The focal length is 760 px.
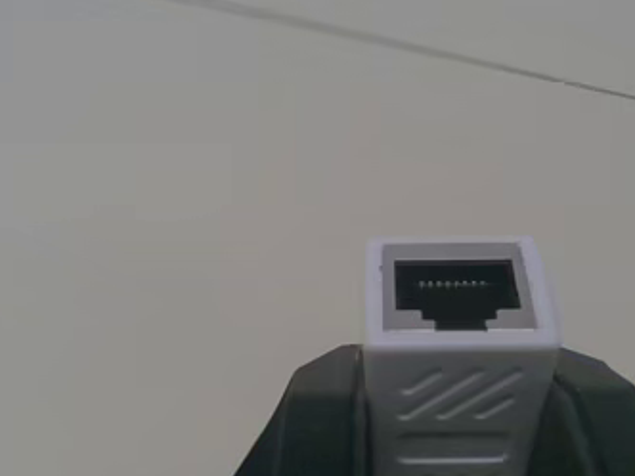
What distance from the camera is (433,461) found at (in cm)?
8.7

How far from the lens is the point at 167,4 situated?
211 mm

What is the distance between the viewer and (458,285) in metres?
0.08

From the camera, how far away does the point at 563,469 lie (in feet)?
0.24

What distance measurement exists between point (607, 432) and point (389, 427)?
25mm

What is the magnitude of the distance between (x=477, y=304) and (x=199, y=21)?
0.15 metres

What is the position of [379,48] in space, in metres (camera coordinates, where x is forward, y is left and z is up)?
(0.195, -0.016, 0.048)

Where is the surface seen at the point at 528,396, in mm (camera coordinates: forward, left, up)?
(80, -23, -17)

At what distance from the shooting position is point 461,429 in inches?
3.29

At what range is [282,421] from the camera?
7.4 centimetres

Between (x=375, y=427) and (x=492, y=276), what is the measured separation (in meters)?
0.02

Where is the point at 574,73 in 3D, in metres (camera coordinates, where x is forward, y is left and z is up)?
(0.189, -0.065, 0.041)

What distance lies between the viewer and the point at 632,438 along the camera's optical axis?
0.222 feet

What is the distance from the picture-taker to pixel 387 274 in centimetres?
8.5

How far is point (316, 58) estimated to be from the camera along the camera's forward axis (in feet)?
0.63
